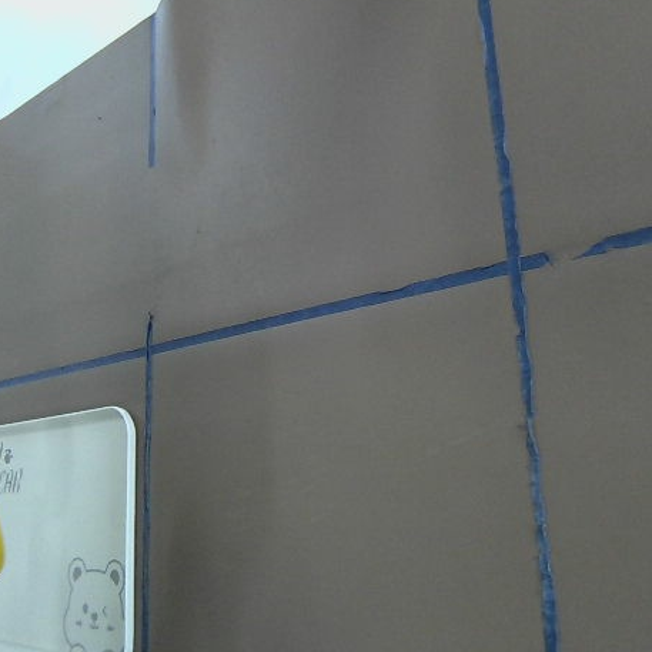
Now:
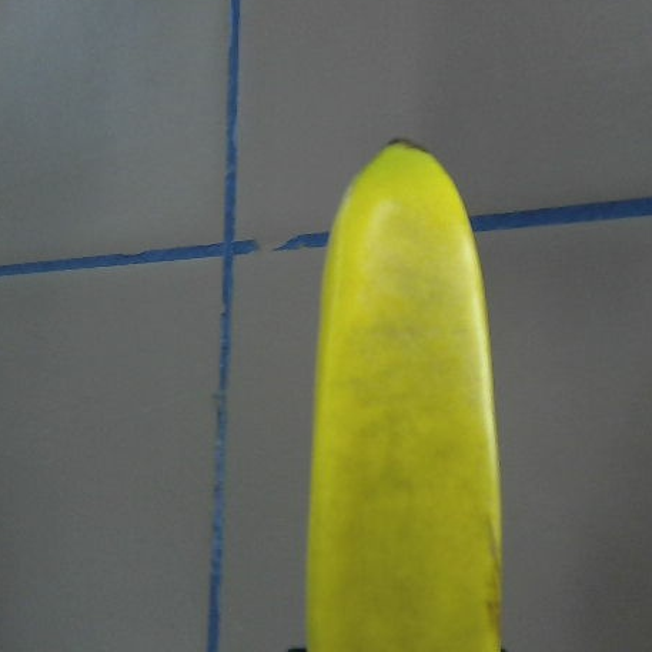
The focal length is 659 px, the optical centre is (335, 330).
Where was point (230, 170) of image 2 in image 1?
[503, 185]
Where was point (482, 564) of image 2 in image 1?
out of view
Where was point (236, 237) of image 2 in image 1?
[522, 252]
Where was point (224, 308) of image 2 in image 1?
[519, 330]
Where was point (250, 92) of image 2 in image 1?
[516, 103]
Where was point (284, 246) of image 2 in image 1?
[588, 252]
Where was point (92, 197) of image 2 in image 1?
[335, 240]
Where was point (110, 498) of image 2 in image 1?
[399, 555]
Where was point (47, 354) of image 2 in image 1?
[301, 407]
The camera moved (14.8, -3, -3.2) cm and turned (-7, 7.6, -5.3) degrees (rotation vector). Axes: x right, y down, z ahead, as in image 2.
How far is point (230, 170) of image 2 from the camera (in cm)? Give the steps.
Same point in image 1: (503, 185)
Lens distortion: small
With the camera's turn undone = (503, 185) rotated by (7, -7.6, 5.3) degrees = (433, 115)
Shift in x = 433 - 230 = 203 px
Pixels from centre = 433 - 335 = 98 px
Depth = (focal length * move right - pixels from centre * move ahead) / shift = (659 * 14.8 - 98 * (-3.2)) / 203 = (9753.2 - (-313.6)) / 203 = 10066.8 / 203 = 49.6 cm
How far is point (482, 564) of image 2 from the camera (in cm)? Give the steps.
Same point in image 1: out of view, so can't triangulate
Depth by eye: about 11.2 cm
